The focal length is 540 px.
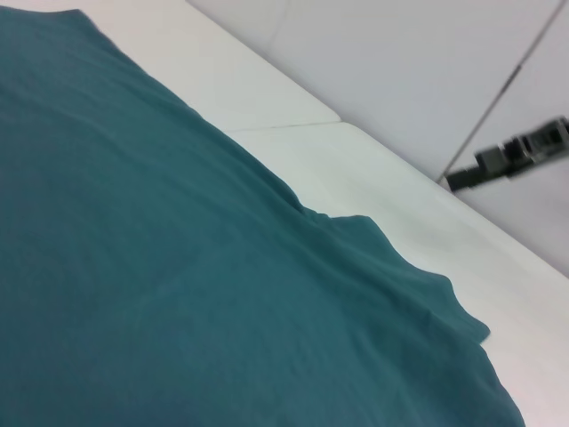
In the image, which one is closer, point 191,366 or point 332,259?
point 191,366

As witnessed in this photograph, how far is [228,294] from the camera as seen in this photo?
39.3 cm

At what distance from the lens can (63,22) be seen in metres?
0.637

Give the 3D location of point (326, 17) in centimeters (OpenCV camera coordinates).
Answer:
(7.6, -31.8, 86.6)

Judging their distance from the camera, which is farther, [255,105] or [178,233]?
[255,105]

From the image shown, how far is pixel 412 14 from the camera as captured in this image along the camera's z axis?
79.4 cm

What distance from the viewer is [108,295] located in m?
0.339

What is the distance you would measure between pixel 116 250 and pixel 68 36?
0.355 metres

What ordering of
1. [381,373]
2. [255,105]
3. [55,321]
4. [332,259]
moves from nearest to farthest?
[55,321], [381,373], [332,259], [255,105]

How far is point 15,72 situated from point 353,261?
0.357 m

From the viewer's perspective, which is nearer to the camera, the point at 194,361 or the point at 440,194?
the point at 194,361

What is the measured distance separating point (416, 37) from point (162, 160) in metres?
0.479

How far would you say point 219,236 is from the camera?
446mm

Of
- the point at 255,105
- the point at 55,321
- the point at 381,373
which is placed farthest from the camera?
the point at 255,105

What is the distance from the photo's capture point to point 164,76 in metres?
0.672

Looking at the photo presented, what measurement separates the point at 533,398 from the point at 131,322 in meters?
0.354

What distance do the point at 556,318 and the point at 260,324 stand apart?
1.366 feet

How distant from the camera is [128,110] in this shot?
548mm

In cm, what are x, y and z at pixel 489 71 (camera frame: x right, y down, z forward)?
(29.3, -20.2, 75.9)

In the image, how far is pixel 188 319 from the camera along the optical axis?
0.354 meters

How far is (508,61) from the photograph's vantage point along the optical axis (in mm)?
743

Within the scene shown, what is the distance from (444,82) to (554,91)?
14.5 cm

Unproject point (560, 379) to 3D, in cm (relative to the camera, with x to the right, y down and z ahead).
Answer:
(26.9, 15.5, 52.1)
